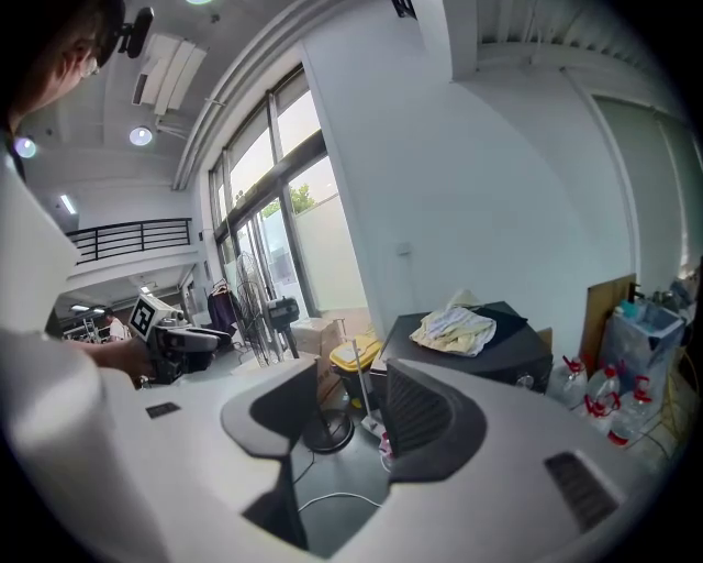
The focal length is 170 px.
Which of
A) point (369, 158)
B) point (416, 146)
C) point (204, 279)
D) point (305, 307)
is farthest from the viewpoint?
point (204, 279)

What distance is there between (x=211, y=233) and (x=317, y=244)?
3.147 meters

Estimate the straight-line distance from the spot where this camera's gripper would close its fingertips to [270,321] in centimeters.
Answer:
93.1

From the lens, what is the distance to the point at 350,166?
1154mm

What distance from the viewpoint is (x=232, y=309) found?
266.6cm

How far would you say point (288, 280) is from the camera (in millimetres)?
2215

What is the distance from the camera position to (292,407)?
0.071 m

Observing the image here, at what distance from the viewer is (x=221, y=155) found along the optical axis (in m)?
2.539

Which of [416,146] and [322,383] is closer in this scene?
[416,146]

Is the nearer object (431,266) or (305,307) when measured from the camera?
(431,266)

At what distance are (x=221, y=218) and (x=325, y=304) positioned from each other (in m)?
3.227

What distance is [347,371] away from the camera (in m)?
1.077

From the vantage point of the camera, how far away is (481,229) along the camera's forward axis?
0.848 metres

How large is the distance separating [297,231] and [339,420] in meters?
2.055

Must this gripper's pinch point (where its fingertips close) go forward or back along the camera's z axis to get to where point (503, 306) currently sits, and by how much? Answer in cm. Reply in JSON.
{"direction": "forward", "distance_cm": 51.9}

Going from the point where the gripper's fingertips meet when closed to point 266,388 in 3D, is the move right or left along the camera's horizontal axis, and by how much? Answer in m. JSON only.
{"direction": "left", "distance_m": 0.030}

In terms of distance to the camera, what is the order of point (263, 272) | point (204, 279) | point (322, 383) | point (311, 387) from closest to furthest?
point (311, 387) < point (322, 383) < point (263, 272) < point (204, 279)

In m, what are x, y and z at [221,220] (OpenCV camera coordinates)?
(-2.911, -1.323, 3.009)

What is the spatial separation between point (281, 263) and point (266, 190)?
1.050m

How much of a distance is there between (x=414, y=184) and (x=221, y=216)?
397.3 centimetres

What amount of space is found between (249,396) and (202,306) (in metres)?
5.253

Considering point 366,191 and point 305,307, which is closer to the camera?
point 366,191

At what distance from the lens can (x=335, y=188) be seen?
161.1 cm

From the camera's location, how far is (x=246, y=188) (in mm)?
2299

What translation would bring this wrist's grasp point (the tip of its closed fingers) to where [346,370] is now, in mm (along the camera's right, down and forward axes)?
(-31, 584, 978)

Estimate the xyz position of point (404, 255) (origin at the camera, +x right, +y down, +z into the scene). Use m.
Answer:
(0.370, -0.170, 1.123)

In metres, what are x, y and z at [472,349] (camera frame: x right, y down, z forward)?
(0.392, 0.225, 0.444)
